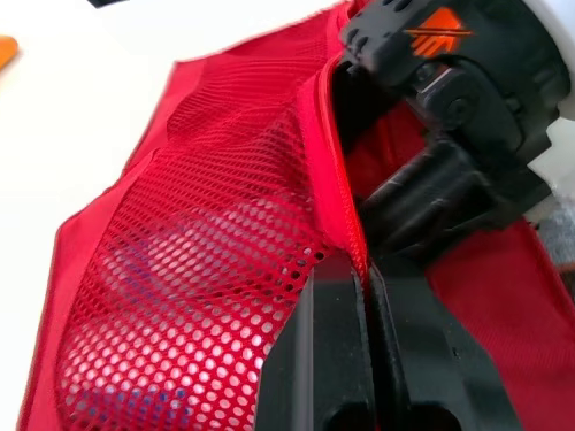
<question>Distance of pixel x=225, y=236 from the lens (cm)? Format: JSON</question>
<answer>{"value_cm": 13.6}</answer>
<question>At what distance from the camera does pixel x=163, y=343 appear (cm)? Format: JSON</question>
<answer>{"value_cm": 12.4}</answer>
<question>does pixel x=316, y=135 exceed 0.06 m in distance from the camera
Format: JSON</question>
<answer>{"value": true}</answer>
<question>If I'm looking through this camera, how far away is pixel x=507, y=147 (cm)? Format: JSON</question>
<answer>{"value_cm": 11.3}</answer>
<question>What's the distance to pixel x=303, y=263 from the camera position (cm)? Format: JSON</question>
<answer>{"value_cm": 11.5}</answer>
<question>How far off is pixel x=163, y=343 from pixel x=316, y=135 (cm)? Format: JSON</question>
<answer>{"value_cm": 7.0}</answer>
